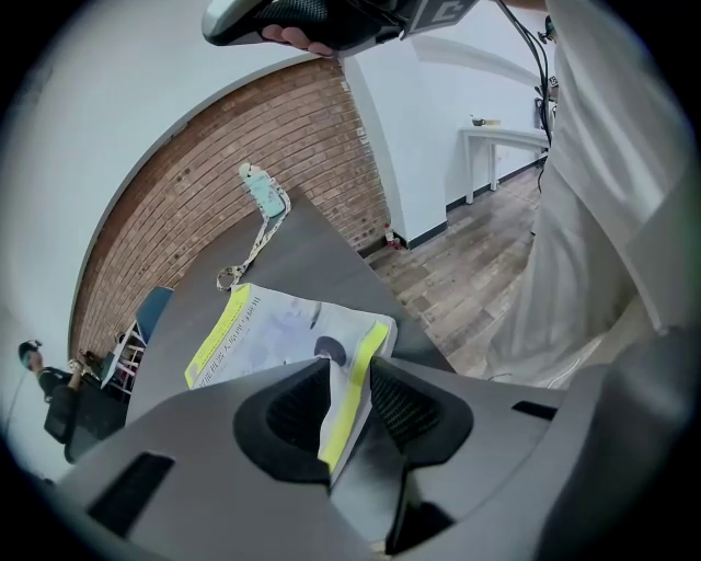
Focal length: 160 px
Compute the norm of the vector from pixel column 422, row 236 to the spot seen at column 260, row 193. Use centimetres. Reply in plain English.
From pixel column 422, row 236 to the spot seen at column 260, row 193 it is 128.9 cm.

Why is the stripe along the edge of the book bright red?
The stripe along the book's edge is actually yellow, not red.

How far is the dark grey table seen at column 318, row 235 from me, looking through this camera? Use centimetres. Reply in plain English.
Seen from the camera, the dark grey table seen at column 318, row 235 lies at a depth of 35.5 cm.

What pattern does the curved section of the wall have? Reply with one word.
Brick

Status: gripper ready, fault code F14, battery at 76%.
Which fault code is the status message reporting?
Fault code F14

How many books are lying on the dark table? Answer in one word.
One

